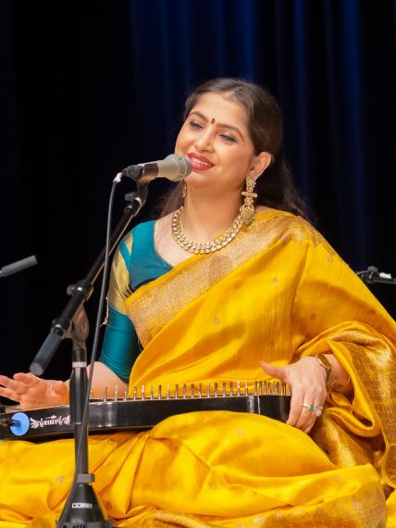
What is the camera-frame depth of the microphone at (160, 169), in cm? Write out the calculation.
Edges: (122, 171), (191, 167)
Physical size across the line of sight ~ 14.9 cm
Size in pixels = sqrt((191 - 122)**2 + (171 - 167)**2) = 69 px
Focal length ~ 1980 px
Distance from the camera = focal length * physical size / size in pixels = 1980 * 14.9 / 69 = 427.6 cm
